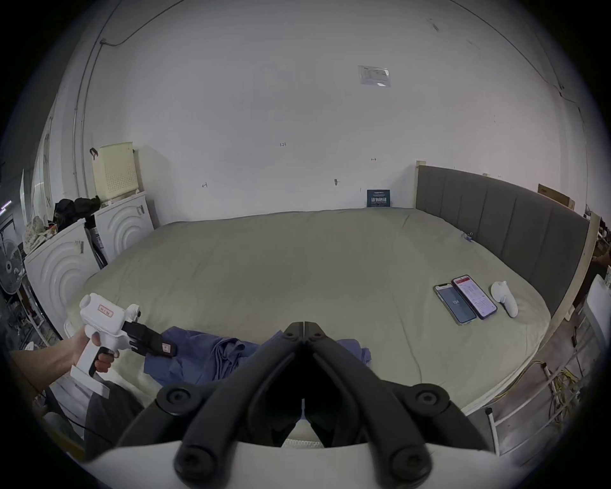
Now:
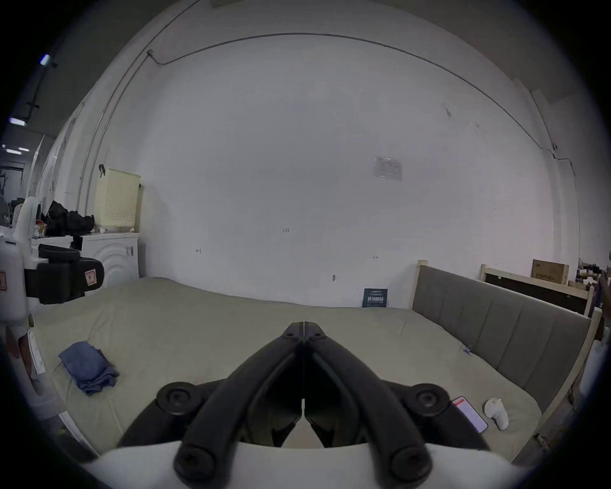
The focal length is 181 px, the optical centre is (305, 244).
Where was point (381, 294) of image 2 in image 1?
[383, 195]
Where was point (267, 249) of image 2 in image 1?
[268, 166]
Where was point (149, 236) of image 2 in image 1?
[155, 190]
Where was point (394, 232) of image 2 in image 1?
[389, 135]
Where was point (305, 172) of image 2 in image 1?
[291, 89]
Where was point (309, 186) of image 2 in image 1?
[298, 101]
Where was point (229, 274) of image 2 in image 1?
[237, 198]
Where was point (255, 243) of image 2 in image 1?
[256, 163]
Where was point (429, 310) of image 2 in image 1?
[431, 206]
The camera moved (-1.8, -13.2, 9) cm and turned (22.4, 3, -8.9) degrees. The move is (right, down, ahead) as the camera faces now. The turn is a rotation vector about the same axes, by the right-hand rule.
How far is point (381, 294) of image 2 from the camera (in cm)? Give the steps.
Match in image 1: (383, 195)
Lens distortion: too large to triangulate
Depth ≈ 116.2 cm
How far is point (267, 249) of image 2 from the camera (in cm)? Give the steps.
Match in image 1: (268, 166)
Lens distortion: too large to triangulate
Depth ≈ 115.8 cm
